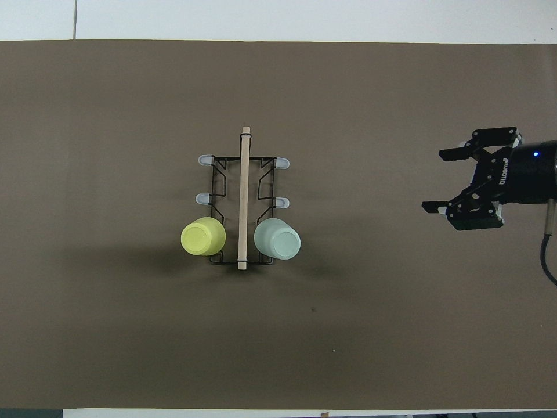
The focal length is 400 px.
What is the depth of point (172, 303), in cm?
83.8
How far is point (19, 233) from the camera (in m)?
0.849
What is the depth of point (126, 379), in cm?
81.6
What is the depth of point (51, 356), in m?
0.814
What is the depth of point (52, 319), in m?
0.821
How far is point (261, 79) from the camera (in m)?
0.889
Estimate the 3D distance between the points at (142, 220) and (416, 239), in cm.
58.7
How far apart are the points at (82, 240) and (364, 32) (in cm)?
77.9
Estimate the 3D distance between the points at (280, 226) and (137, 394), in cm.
46.2
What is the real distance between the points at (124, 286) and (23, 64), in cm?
54.6
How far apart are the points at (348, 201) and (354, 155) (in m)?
0.104
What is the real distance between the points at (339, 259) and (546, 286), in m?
0.432
